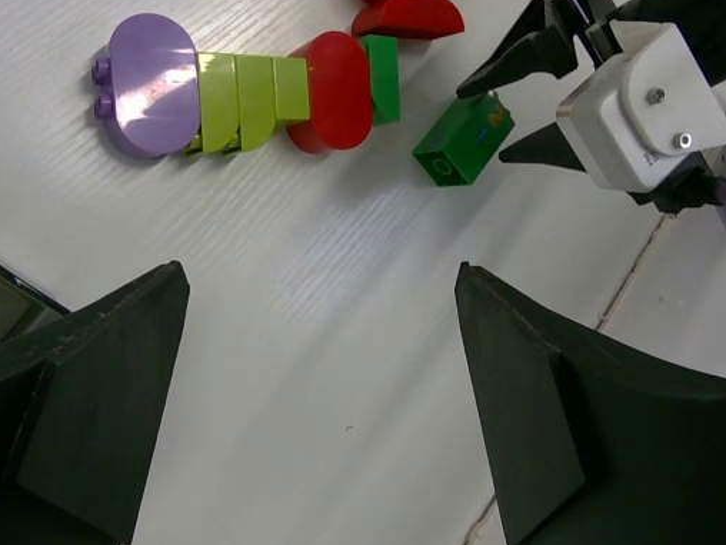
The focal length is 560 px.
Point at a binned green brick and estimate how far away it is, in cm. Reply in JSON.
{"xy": [382, 47], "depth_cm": 31.3}
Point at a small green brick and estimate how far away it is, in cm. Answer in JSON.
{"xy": [463, 140], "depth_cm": 34.1}
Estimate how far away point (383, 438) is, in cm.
34.9
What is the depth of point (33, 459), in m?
0.078
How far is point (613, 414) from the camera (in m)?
0.065
